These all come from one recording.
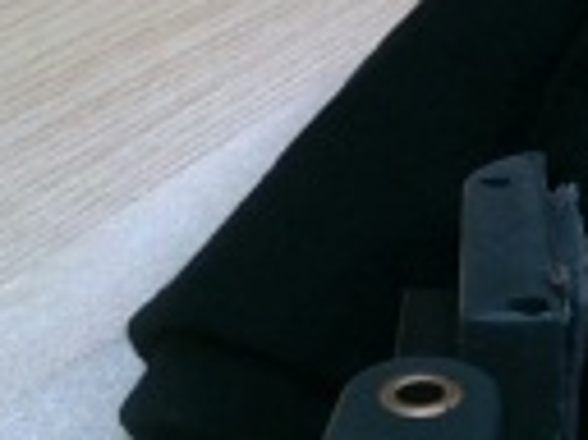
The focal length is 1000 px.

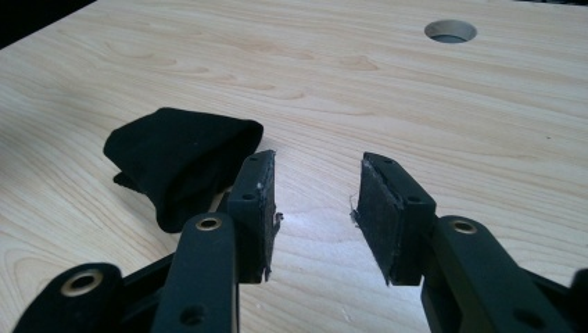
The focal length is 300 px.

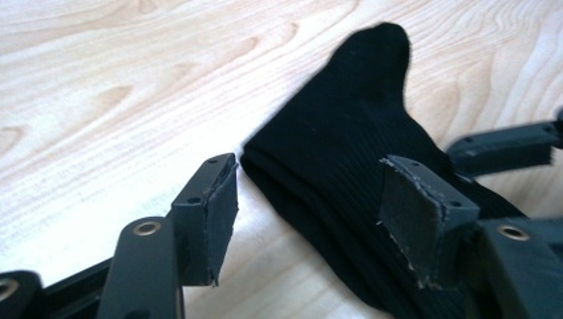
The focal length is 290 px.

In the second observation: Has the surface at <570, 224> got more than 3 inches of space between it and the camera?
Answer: yes
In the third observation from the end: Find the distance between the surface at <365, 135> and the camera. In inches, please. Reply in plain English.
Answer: Around 5.2 inches.
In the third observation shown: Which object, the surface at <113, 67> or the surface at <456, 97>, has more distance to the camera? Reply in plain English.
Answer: Probably the surface at <456, 97>.
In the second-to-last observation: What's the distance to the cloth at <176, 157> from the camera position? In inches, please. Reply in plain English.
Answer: Roughly 7.0 inches from the viewpoint.
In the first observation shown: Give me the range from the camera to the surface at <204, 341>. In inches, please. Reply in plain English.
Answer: Around 4.6 inches.
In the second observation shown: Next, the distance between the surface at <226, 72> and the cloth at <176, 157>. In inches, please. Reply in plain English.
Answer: Close to 6.4 inches.
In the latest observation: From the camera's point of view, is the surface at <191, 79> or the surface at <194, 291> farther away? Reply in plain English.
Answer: The surface at <191, 79>, I'd say.
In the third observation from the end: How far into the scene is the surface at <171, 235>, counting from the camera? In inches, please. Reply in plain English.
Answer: Around 6.4 inches.
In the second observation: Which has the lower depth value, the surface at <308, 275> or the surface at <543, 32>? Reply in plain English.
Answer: The nearer one is the surface at <308, 275>.
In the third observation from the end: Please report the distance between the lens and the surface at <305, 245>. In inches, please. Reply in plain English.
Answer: About 4.6 inches.
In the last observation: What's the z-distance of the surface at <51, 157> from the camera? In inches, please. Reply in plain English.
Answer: Roughly 5.1 inches.
